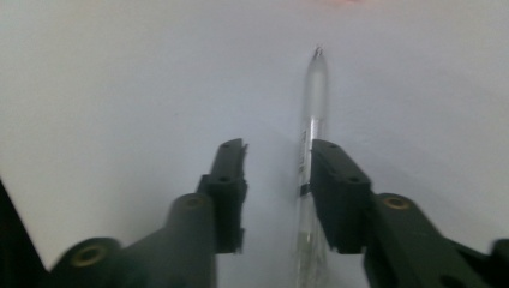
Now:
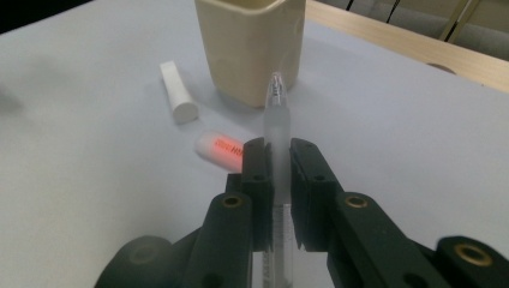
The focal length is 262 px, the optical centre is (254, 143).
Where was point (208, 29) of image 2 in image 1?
out of view
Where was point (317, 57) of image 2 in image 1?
out of view
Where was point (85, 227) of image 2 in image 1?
[109, 25]
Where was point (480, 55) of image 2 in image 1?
out of view
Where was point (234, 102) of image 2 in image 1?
out of view
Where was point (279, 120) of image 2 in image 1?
moved
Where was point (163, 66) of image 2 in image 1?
out of view
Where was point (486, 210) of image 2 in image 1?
out of view
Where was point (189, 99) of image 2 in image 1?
out of view
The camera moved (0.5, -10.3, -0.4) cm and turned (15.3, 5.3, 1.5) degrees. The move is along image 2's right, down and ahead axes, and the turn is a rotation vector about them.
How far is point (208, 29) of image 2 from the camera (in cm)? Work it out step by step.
In image 1: out of view, so can't triangulate
Depth by eye ≈ 23.5 cm
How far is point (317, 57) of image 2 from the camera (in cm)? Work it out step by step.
In image 1: out of view, so can't triangulate
Depth by eye ≈ 33.7 cm
